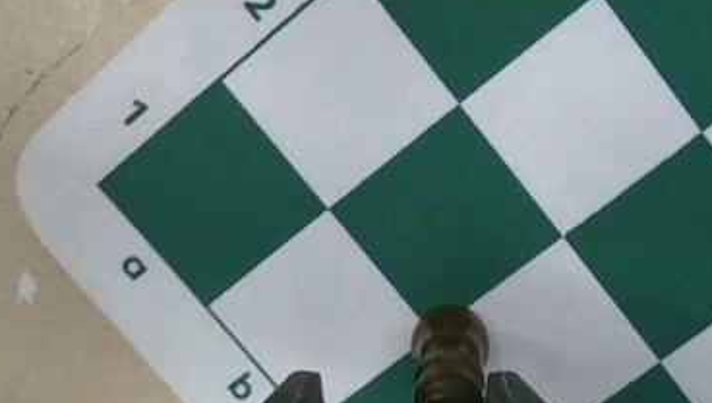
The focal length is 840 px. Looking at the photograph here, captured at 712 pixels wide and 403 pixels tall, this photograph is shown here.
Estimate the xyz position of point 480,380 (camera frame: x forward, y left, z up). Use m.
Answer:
(0.154, -0.023, -0.034)

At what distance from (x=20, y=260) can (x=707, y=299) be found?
0.159m

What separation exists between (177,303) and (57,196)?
3.6cm

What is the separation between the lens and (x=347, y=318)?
0.194 meters

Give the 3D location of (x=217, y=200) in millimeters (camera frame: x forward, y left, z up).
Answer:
(194, 31, 0)

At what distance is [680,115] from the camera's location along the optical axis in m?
0.179

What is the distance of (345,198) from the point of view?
0.626 feet

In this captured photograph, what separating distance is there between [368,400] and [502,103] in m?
0.074

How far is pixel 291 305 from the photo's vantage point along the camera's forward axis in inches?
7.68

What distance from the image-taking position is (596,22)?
0.179 metres

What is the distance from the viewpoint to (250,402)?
0.199 meters

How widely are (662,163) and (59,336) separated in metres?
0.145

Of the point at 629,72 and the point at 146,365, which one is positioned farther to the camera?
the point at 146,365

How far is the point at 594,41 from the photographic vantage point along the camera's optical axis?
0.590 ft

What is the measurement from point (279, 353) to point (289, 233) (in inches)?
1.13

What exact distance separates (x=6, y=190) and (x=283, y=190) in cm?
6.5

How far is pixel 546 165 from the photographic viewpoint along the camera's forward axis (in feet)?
0.604

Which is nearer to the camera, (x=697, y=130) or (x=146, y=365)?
(x=697, y=130)

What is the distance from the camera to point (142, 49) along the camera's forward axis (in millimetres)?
192

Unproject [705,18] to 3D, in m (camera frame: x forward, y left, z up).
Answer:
(0.177, -0.073, 0.038)
